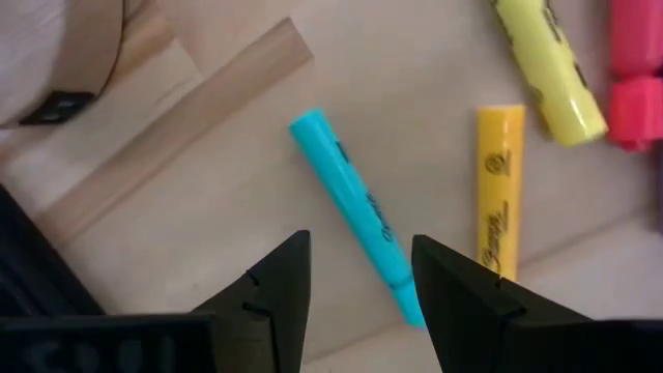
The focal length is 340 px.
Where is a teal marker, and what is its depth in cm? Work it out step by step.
Pixel: (352, 217)
Opposite edges: (349, 229), (381, 210)
Size in the image = √((381 − 349)² + (229 − 210)²) = 37 px
True size ≈ 1.7 cm
Distance = focal length × true size / size in the image = 340 × 1.7 / 37 = 15.6 cm
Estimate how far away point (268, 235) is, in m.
0.185
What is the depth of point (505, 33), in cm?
14.3
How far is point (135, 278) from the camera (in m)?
0.206
